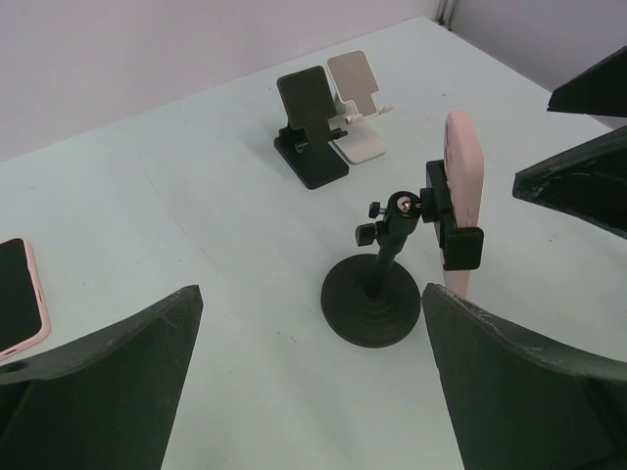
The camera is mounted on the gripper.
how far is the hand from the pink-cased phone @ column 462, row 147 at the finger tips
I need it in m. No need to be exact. 0.15 meters
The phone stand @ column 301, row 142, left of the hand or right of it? Left
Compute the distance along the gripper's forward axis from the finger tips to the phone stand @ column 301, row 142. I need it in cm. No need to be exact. 34 centimeters
